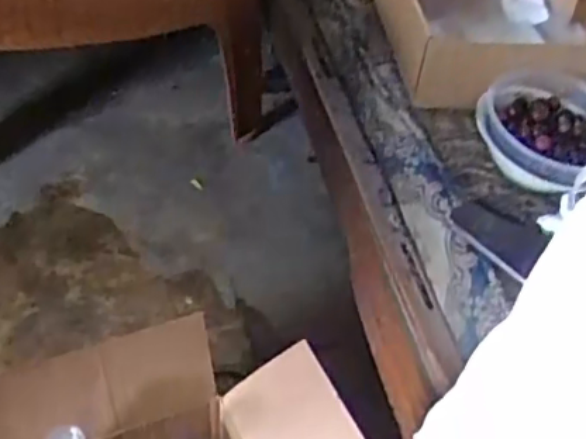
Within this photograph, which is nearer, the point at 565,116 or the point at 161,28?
the point at 565,116

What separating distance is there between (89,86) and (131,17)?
12.86 inches

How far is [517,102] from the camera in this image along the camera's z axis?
2.997 ft

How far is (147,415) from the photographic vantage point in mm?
883

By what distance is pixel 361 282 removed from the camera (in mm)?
999

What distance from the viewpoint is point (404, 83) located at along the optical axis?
1.006 m

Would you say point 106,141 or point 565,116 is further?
point 106,141

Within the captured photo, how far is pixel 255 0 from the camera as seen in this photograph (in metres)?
1.356

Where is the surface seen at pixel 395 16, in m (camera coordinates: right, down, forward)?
(0.142, -0.283, 1.089)

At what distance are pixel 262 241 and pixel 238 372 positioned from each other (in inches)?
8.99

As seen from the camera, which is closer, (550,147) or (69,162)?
(550,147)

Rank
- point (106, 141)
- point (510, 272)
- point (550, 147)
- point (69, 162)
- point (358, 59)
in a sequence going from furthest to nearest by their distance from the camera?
point (106, 141) > point (69, 162) > point (358, 59) > point (550, 147) > point (510, 272)

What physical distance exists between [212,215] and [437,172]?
0.479 meters

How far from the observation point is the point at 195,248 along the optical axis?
1.239 meters

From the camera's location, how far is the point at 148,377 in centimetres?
87.0

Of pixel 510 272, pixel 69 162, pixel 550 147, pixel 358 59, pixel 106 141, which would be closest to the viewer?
pixel 510 272

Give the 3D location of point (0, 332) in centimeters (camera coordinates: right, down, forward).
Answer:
(-41.3, 16.0, 112.7)

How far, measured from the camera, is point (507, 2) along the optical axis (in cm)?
109.0

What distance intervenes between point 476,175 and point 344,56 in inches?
12.80

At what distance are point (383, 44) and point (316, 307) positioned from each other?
1.311 ft

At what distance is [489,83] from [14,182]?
0.804 metres

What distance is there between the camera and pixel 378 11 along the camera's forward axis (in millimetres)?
1126

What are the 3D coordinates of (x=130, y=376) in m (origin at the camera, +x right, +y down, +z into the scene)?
(-0.177, 0.171, 0.861)
